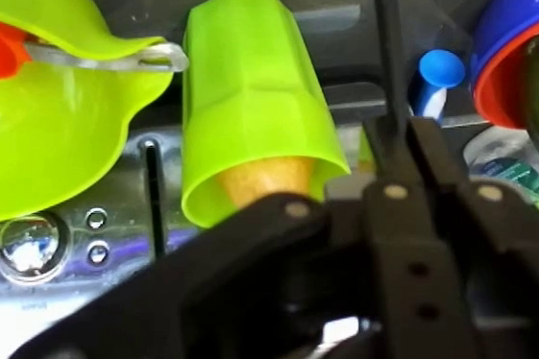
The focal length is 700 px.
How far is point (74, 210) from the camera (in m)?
0.388
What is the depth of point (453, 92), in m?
0.516
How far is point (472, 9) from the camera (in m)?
0.432
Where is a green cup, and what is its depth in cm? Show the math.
Pixel: (258, 118)
Edge pixels: (182, 118), (318, 83)
Size in pixels = √((318 − 182)² + (118 − 83)²) = 140 px
Real size ≈ 7.1 cm
Distance from the camera = focal length × real size / size in pixels = 700 × 7.1 / 140 = 35.5 cm
